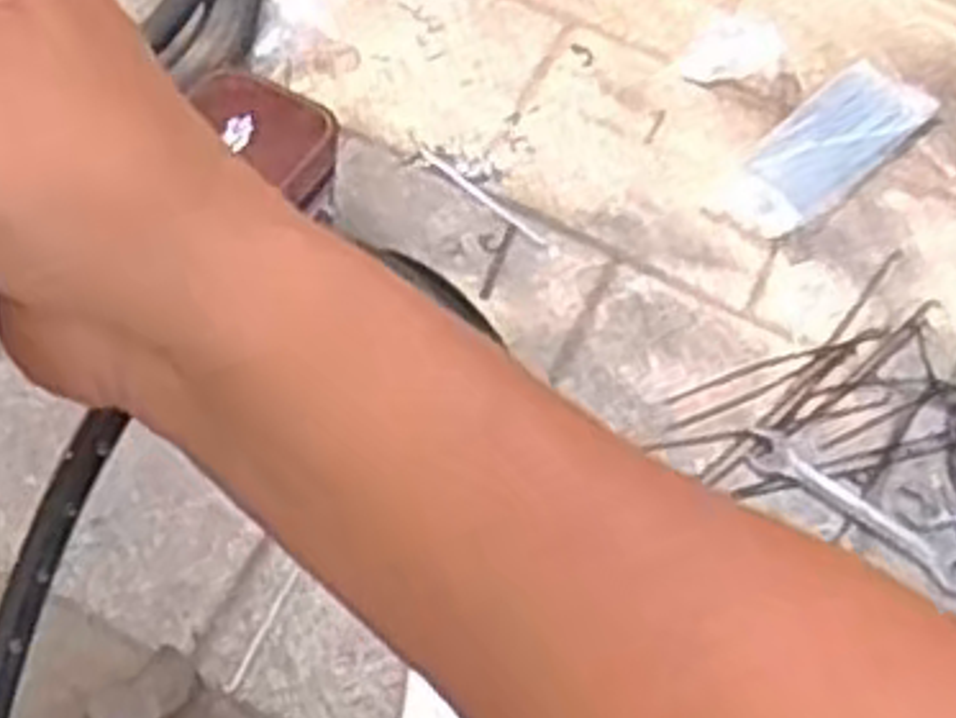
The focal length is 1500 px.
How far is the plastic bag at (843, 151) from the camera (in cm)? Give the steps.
Edges: (738, 223), (904, 82)
Actual size ≈ 19.3 cm
Size in pixels = √((904 - 738)² + (223 - 82)²) = 218 px
Depth = focal length × actual size / size in pixels = 1500 × 19.3 / 218 = 132.8 cm
